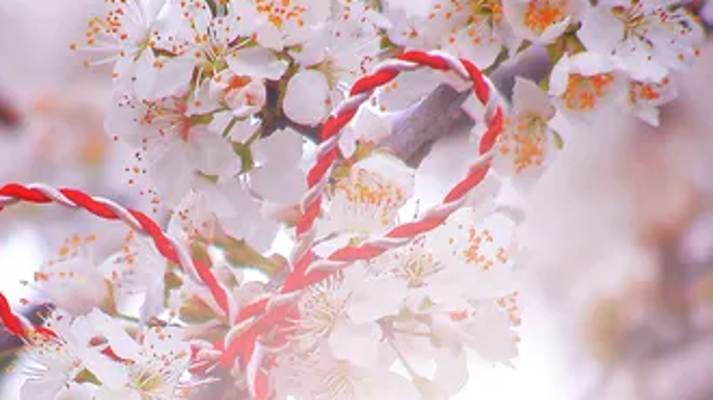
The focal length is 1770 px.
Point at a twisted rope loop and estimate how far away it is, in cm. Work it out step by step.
Position in the image: (275, 301)
Edges: (16, 336), (500, 124)
Apparent size = √((500 - 16)² + (336 - 124)²) = 528 px
Real size ≈ 8.1 cm
Distance from the camera = focal length × real size / apparent size = 1770 × 8.1 / 528 = 27.2 cm
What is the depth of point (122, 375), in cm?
27.1
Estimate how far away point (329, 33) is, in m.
0.28
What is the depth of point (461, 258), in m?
0.28
